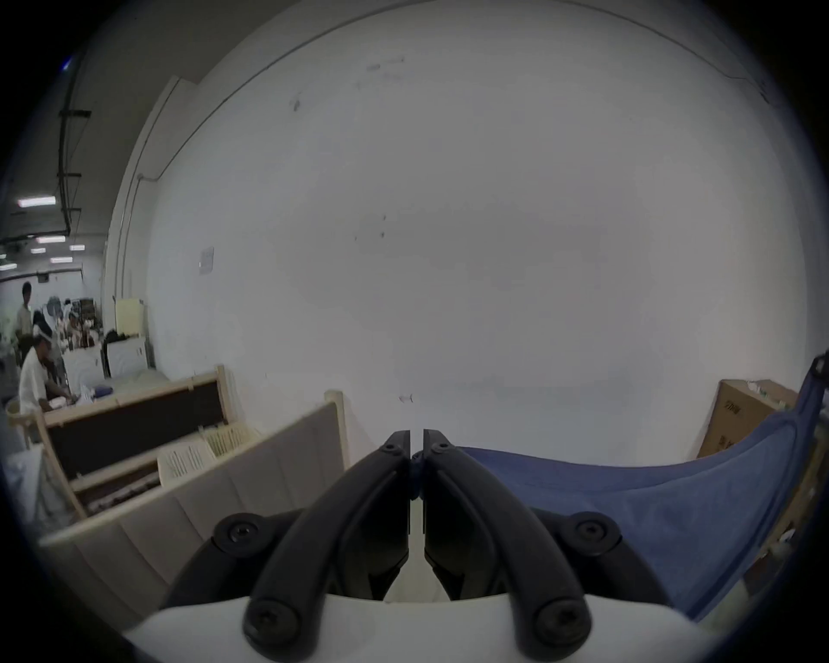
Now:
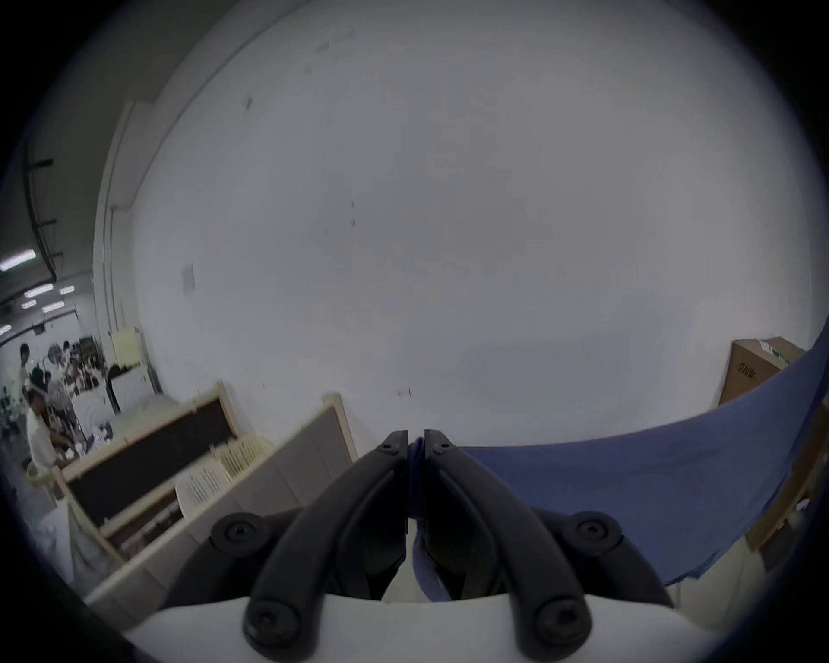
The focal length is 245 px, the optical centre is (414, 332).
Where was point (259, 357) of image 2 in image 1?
[266, 346]
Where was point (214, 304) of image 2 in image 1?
[229, 288]
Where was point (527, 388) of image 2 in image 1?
[523, 406]
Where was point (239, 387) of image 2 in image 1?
[238, 374]
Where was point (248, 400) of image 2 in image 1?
[245, 387]
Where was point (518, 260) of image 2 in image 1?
[528, 288]
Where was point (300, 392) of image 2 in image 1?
[302, 386]
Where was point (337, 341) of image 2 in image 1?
[349, 341]
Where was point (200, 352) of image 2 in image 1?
[205, 333]
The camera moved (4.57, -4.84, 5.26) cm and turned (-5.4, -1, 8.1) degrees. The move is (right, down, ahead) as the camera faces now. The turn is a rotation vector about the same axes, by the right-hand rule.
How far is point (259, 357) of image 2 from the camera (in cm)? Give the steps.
In image 1: (266, 346)
Lens distortion: too large to triangulate
Depth ≈ 96.3 cm
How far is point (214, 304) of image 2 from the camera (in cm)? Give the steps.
In image 1: (229, 288)
Lens distortion: too large to triangulate
Depth ≈ 100.1 cm
